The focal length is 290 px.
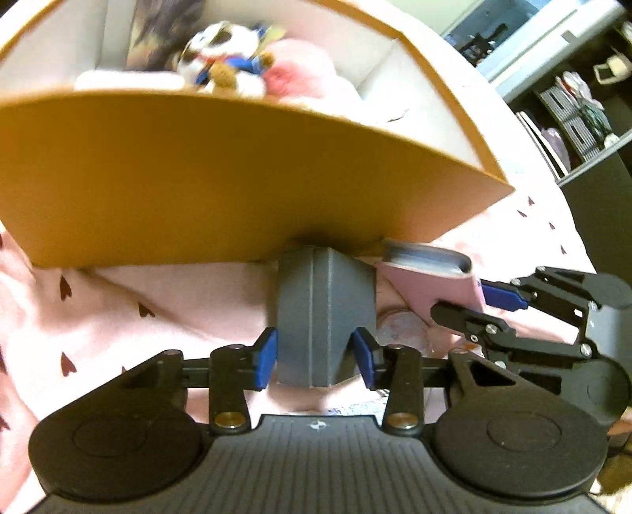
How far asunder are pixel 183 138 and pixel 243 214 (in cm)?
5.8

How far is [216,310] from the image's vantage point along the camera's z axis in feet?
0.56

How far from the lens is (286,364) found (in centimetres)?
14.1

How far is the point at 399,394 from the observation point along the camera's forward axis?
0.07 meters

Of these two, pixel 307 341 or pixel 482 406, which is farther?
pixel 307 341

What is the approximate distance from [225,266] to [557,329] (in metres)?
0.28

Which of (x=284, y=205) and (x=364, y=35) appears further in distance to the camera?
(x=364, y=35)

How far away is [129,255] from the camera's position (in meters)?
0.14

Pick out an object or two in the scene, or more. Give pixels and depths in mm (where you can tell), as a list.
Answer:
- grey folded case (326,312): 139 mm
- pink case (435,277): 167 mm
- round clear disc (403,328)

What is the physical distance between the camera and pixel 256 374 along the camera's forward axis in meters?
0.09

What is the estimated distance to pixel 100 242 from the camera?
118mm

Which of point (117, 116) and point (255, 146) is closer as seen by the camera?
point (117, 116)

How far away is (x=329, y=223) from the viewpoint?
166 millimetres

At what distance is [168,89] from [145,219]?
0.227 feet

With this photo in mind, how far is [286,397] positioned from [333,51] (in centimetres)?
32.4

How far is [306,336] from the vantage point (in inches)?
5.45

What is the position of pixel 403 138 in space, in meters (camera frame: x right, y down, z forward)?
(0.034, -0.050, 0.107)

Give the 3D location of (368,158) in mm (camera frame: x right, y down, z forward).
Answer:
(21, -44, 116)
